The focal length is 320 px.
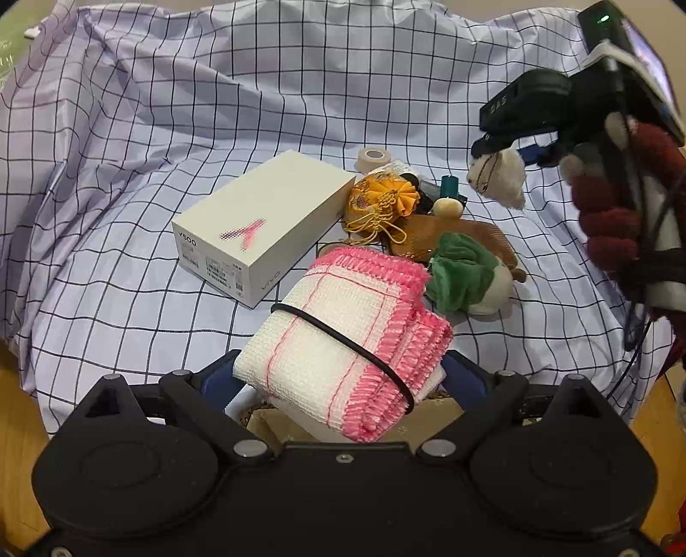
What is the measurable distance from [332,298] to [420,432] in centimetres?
18.6

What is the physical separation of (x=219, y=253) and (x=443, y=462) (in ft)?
0.722

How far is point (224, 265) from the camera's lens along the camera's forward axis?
0.238 m

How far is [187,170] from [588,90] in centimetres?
45.1

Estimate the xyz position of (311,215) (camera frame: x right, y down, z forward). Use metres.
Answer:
(-0.032, -0.058, 0.285)

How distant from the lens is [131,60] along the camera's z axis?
0.303m

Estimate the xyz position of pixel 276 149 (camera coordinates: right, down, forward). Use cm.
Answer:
(-10.8, -20.1, 45.7)

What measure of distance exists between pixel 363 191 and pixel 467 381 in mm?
250

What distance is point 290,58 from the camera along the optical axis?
15.01 inches

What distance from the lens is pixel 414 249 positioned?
0.313 m

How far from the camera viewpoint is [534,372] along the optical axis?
25.8 centimetres

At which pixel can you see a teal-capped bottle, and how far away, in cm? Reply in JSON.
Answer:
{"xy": [449, 189], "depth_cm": 37.4}

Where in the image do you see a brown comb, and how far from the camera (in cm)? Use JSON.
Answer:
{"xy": [418, 238], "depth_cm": 32.6}

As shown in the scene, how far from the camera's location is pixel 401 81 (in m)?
0.424

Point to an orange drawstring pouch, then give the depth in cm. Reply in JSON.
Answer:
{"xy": [382, 202], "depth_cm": 30.5}

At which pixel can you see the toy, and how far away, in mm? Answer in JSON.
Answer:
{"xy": [497, 176], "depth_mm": 250}

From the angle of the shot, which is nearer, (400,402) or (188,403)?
(188,403)

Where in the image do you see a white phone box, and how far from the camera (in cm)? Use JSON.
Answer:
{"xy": [257, 227], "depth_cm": 25.2}

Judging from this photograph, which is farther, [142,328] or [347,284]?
[142,328]

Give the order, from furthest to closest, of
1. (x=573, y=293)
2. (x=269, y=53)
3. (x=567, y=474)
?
(x=269, y=53) → (x=573, y=293) → (x=567, y=474)

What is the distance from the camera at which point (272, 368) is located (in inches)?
4.36

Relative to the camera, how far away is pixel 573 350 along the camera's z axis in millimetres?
279
